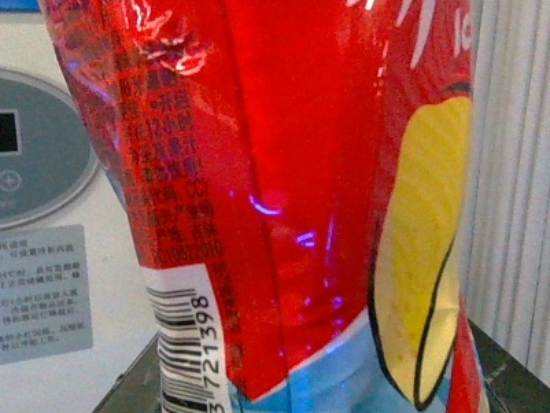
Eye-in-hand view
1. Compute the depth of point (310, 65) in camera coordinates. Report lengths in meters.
0.062 m
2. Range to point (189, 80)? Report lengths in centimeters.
6.2 cm
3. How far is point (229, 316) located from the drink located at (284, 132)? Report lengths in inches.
0.9 in
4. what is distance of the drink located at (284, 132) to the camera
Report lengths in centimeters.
6.1 cm
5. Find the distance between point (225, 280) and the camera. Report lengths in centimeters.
6.5 cm
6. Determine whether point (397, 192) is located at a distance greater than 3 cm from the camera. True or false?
true
